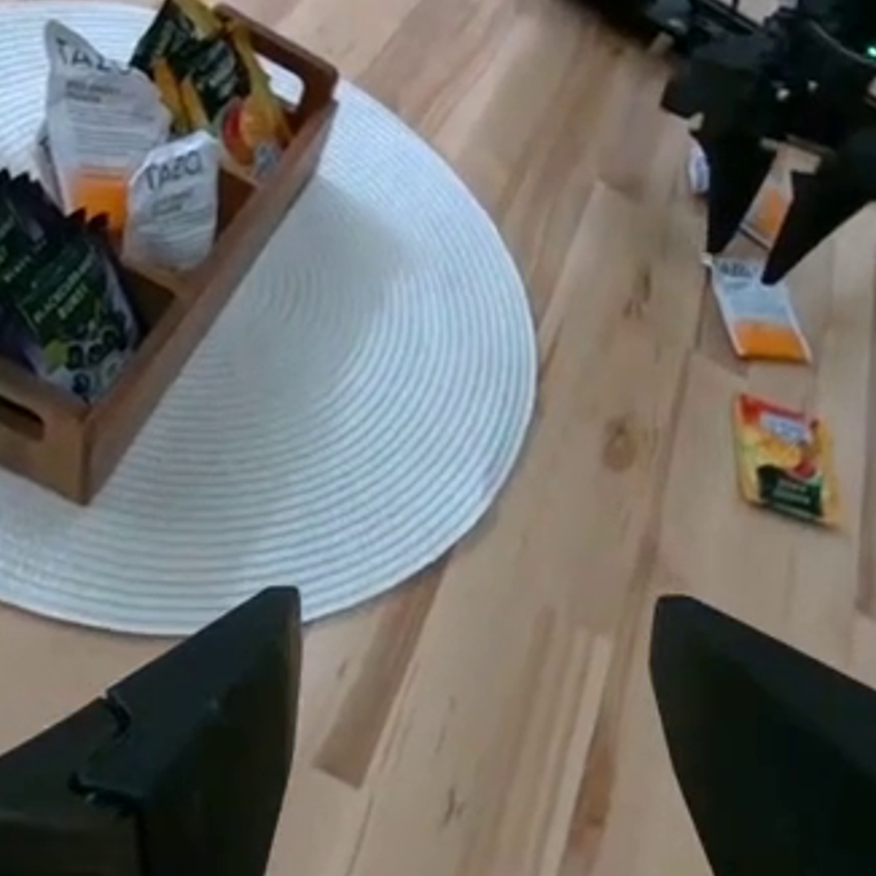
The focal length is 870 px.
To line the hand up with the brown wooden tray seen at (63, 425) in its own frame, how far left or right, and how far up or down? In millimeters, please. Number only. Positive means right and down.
-138, 31
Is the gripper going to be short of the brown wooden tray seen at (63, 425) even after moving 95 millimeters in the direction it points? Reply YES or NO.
YES
